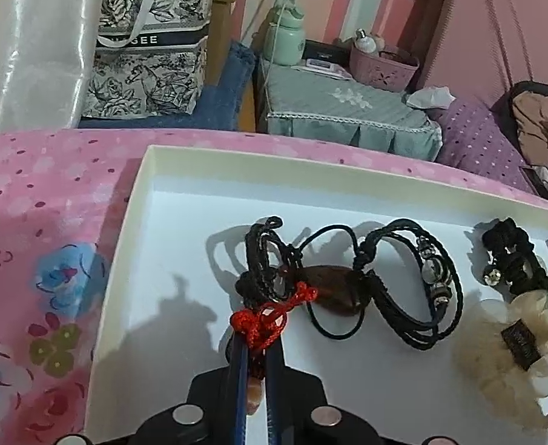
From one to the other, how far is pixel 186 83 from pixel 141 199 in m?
0.566

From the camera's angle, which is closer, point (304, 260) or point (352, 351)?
point (352, 351)

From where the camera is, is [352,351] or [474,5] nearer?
[352,351]

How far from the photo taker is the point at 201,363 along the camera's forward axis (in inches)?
6.03

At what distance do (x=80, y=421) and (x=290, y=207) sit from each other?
0.158 metres

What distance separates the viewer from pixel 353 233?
18.6 cm

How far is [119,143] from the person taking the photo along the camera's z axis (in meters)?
0.226

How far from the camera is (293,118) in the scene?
0.840m

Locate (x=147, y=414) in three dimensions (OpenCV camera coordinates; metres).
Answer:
(-0.052, 0.079, 0.133)

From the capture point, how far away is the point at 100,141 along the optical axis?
0.744ft

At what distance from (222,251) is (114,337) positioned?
0.075 metres

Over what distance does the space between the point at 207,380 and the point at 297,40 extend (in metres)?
1.036

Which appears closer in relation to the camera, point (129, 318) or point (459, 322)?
point (129, 318)

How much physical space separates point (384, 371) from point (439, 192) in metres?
0.117

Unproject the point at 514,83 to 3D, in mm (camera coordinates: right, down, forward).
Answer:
(774, -458, 962)

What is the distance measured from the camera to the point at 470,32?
864 mm

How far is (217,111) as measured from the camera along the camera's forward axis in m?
0.773

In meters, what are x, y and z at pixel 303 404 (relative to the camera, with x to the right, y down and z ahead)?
(0.007, 0.042, 0.079)

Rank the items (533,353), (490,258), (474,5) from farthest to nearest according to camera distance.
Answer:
(474,5) > (490,258) > (533,353)

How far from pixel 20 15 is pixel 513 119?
1.223 metres

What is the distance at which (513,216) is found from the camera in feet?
0.780

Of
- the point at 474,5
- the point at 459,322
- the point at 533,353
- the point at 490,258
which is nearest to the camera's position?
the point at 533,353

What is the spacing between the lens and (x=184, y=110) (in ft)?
2.305
